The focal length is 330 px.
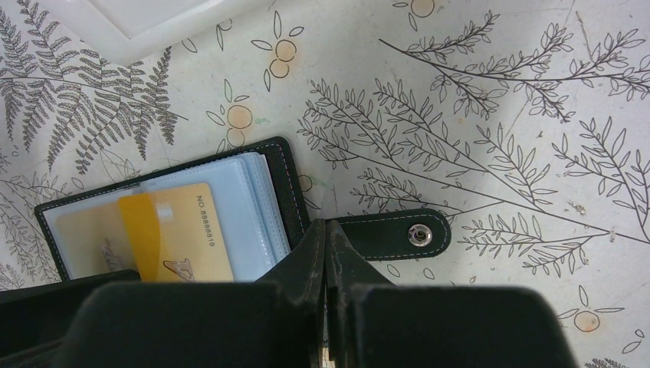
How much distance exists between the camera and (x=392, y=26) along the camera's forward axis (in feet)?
0.428

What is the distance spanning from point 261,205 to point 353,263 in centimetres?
6.6

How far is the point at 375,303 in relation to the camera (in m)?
0.032

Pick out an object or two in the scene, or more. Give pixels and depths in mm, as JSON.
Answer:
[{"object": "snap strap", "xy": [391, 230], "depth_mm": 144}]

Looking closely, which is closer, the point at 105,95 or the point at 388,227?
the point at 388,227

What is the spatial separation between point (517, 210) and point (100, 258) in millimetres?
208

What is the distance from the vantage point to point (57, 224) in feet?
0.595

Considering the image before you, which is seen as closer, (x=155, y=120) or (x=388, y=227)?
(x=388, y=227)

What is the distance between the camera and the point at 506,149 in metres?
0.129

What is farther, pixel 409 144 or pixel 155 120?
pixel 155 120

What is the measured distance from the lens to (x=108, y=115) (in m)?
0.172

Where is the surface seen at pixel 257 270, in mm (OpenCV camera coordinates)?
(-33, 38, 154)

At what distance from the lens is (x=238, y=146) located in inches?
6.18

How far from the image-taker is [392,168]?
14.2cm

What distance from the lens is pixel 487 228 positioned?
137 millimetres

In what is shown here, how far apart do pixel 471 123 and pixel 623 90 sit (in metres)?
0.051

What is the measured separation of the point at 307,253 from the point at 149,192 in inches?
3.91

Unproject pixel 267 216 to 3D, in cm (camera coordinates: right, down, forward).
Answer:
(-2.7, 1.3, 14.8)
